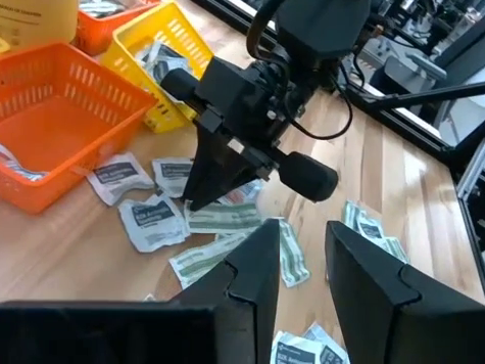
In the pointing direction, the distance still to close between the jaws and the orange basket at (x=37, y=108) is 22.9 cm.
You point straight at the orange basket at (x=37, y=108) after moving 24.3 cm left and 1.4 cm up.
